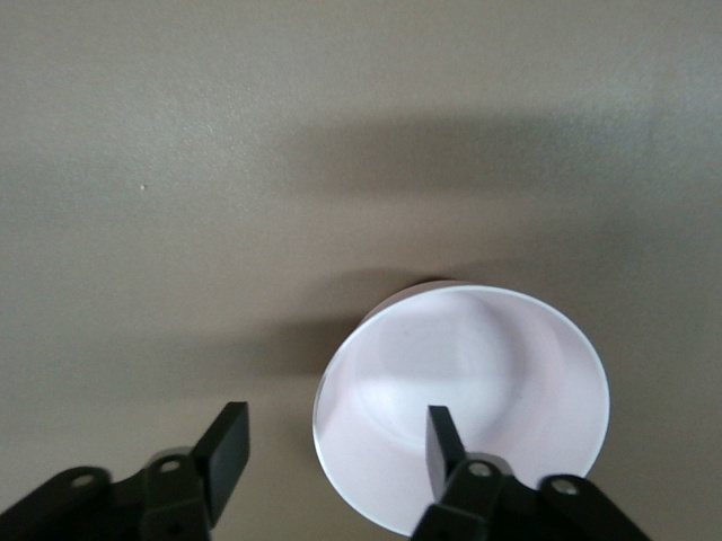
Query: How far does the camera sit from the spot at pixel (280, 401)?
Result: I'd say 8.5 in.
Query: Quick one: the spot at pixel (349, 76) nearer the lens than the bowl at (463, 384)? Return a boolean.
Result: True
Query: The spot at pixel (408, 494) is how far from the camera?
Result: Its depth is about 7.7 in.
Query: Q: distance between the spot at pixel (349, 76) and the bowl at (463, 384)?
Result: They're about 5.8 in apart.
Query: From where this photo was taken, how far away is the spot at pixel (155, 184)?
Result: I'd estimate 7.4 in.
Query: Camera distance of the spot at pixel (517, 466)?
Result: Its depth is about 7.9 in.
